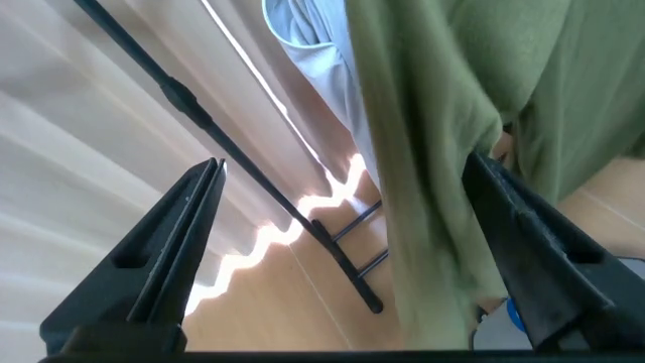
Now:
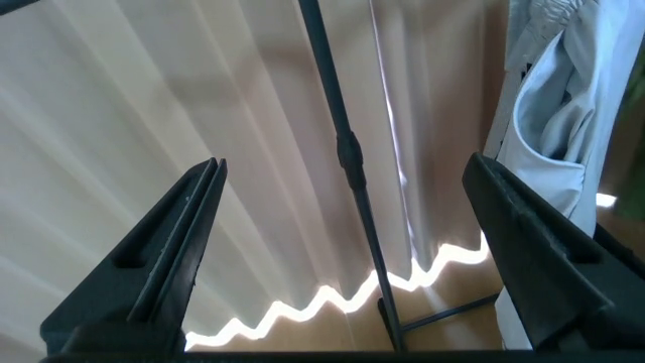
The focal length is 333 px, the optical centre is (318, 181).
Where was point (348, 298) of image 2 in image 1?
[285, 231]
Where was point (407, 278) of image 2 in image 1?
[330, 195]
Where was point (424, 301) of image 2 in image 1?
[350, 210]
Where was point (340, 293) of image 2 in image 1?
[277, 229]
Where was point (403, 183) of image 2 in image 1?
[284, 111]
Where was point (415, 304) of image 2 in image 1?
[343, 214]
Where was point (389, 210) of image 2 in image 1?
[284, 140]
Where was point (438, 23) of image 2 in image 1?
out of view
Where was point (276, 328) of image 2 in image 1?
[234, 278]
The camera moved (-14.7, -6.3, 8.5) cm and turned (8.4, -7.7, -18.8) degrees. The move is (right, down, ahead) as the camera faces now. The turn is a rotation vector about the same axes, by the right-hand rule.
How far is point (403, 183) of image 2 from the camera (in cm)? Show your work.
In image 1: (284, 111)
Lens distortion: small
With the camera's turn undone = (284, 111) rotated by (-8.4, 7.7, 18.8) degrees = (344, 160)
Shift in x = 344 − 403 = -59 px
Pixels from centre = 344 − 318 = 26 px
Depth = (focal length × move right − pixels from centre × move ahead) / shift = (333 × (-14.7) − 26 × 8.5) / (-59) = (-4895.1 − 221) / (-59) = -5116.1 / (-59) = 86.7 cm
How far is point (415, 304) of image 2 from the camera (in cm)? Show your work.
In image 1: (343, 214)
Lens distortion: small
With the camera's turn undone = (343, 214) rotated by (-8.4, 7.7, 18.8) degrees = (368, 279)
Shift in x = 368 − 415 = -47 px
Pixels from centre = 368 − 318 = 50 px
Depth = (focal length × move right − pixels from centre × move ahead) / shift = (333 × (-14.7) − 50 × 8.5) / (-47) = (-4895.1 − 425) / (-47) = -5320.1 / (-47) = 113.2 cm
